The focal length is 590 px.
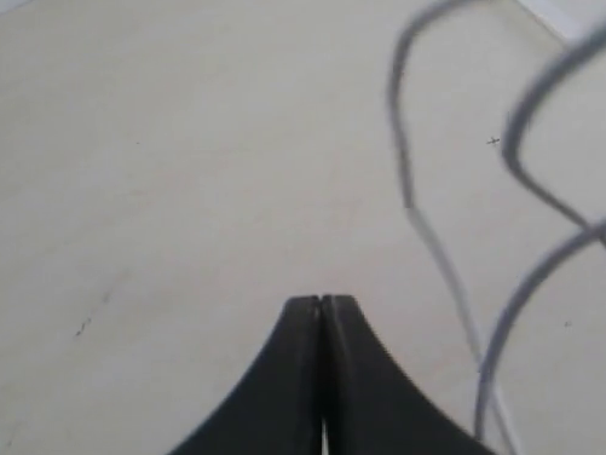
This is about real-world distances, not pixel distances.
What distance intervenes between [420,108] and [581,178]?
125mm

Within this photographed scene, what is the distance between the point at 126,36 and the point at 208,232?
226mm

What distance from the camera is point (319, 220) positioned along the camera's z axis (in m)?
0.43

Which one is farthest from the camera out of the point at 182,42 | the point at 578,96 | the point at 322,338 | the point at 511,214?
the point at 182,42

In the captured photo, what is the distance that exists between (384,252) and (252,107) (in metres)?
0.17

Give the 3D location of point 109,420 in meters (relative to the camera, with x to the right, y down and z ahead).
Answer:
(-0.122, 0.121, 0.391)

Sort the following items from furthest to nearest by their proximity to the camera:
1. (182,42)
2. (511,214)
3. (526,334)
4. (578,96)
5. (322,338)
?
(182,42)
(578,96)
(511,214)
(526,334)
(322,338)

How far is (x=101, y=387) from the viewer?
15.80 inches

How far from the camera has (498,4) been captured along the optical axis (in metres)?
0.48

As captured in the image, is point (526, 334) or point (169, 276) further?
point (169, 276)

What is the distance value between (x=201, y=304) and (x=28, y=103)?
10.21 inches

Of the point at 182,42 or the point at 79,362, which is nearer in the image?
the point at 79,362

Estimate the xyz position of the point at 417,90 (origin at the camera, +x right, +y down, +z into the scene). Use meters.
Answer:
(0.090, -0.108, 0.459)

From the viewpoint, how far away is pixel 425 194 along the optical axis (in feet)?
1.38

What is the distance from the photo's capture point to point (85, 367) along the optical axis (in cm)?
40.9

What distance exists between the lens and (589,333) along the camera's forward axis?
363 mm

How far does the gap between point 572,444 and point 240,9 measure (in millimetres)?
424

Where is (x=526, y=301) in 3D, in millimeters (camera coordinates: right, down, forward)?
(140, 46, 377)

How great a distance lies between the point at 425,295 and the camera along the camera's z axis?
0.39 m

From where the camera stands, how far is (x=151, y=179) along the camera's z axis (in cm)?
46.6

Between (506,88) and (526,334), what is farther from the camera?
(506,88)

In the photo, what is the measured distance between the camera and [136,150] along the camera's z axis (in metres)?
0.48

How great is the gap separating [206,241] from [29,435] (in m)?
0.16
